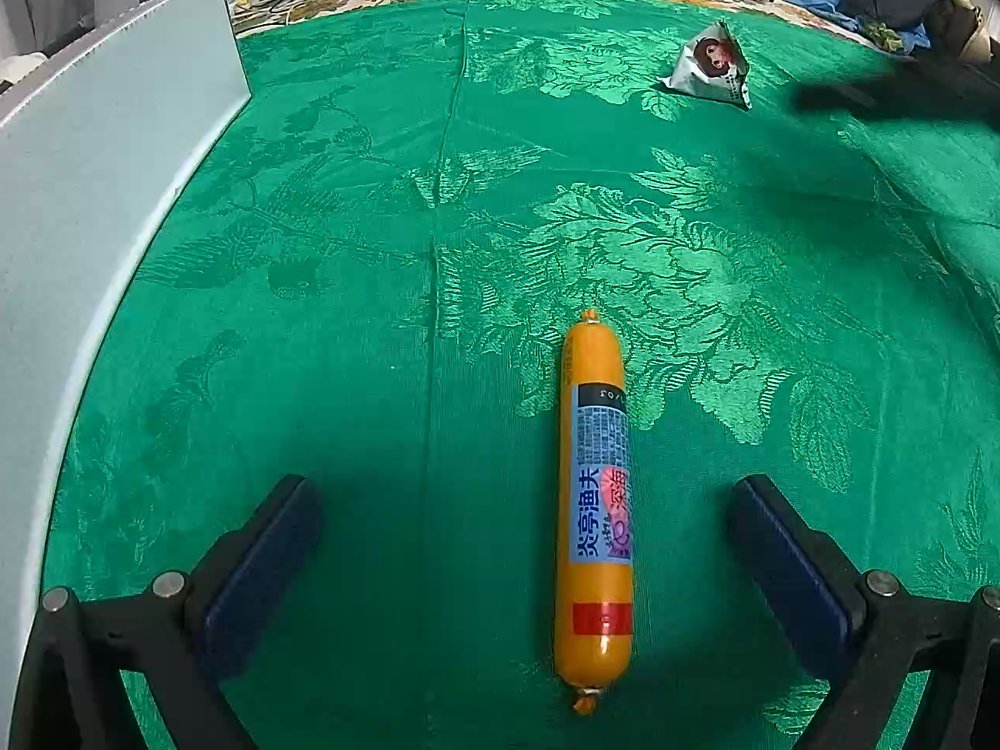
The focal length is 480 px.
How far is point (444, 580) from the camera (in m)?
0.10
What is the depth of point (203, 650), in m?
0.05
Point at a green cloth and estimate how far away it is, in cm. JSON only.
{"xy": [361, 213], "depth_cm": 17.7}
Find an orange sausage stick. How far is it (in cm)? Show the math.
Pixel: (592, 509)
Endpoints: (558, 512), (629, 512)
Apparent span = 629 - 558 = 71 px
Physical span ≈ 1.5 cm
Distance = focal length · physical span / apparent span = 480 · 1.5 / 71 = 10.1 cm
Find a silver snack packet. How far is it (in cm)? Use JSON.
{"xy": [708, 67], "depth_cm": 22.6}
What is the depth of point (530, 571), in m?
0.10
